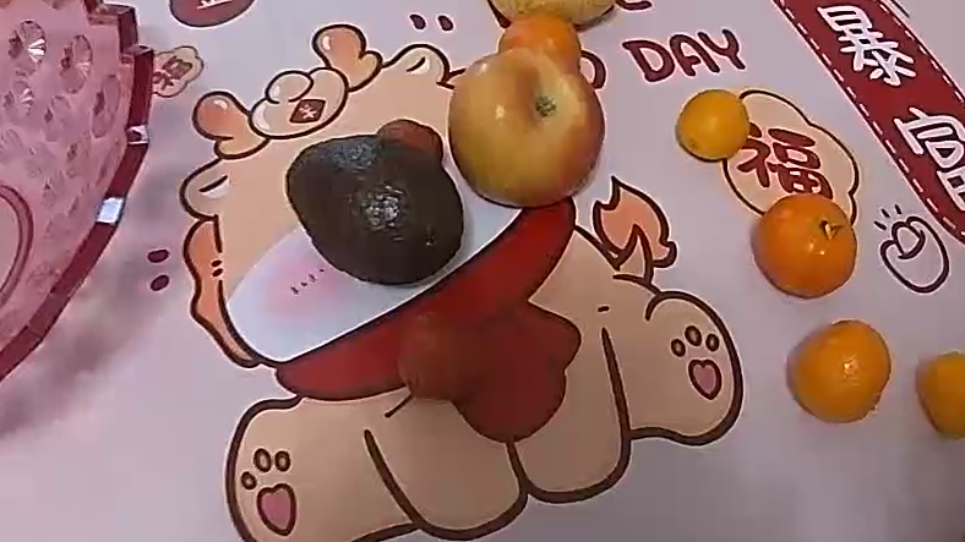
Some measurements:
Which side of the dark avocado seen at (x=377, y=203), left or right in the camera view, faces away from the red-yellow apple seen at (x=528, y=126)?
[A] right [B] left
B
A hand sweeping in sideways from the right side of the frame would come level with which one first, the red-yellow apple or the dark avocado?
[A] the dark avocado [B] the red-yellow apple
B
